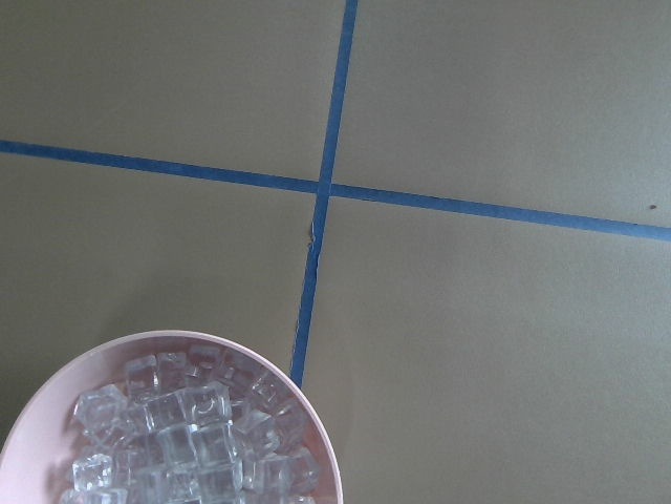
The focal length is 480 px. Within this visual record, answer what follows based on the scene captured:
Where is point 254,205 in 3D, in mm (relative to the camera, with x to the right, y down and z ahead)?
(-67, -36, 391)

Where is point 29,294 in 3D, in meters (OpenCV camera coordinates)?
(-0.245, 0.035, 0.386)

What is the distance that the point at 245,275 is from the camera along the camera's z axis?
386mm

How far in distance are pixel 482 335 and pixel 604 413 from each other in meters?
0.110

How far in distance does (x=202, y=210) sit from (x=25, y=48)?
207 millimetres

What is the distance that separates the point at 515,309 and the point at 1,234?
41.6cm

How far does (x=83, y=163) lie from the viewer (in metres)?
0.396

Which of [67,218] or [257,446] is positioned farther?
[67,218]

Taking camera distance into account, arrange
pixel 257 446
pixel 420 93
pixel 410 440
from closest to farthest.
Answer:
pixel 257 446
pixel 410 440
pixel 420 93

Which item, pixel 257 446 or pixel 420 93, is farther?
pixel 420 93

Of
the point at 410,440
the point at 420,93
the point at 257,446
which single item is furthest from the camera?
the point at 420,93

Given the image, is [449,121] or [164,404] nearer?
[164,404]

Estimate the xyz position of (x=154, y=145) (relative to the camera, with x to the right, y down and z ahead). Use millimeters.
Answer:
(-149, -86, 397)

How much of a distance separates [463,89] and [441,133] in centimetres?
4.2

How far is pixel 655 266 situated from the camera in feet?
1.258

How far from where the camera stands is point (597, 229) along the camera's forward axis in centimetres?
38.6

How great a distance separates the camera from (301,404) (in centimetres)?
28.6

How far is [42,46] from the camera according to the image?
1.332 feet

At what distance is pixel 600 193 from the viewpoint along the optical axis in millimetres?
389

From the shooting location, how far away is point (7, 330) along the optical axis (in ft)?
1.259

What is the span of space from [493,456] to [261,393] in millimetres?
190

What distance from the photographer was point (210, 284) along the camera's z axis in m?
0.385

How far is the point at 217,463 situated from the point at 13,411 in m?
0.190
